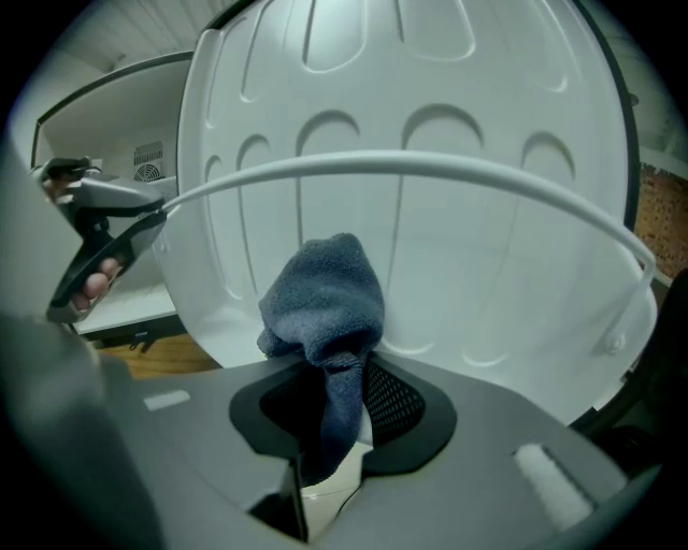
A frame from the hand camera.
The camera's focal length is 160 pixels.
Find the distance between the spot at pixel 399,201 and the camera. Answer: Estimated at 7.7 centimeters.
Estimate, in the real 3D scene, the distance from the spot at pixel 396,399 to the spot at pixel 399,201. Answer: I'd say 10.0 centimeters.
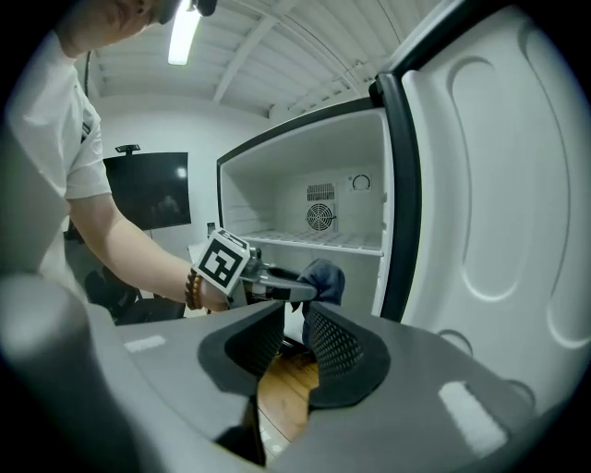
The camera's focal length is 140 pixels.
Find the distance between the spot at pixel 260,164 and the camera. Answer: Estimated at 32.6 centimeters.
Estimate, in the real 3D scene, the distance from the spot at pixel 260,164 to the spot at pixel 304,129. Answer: I'd say 17.6 centimeters.
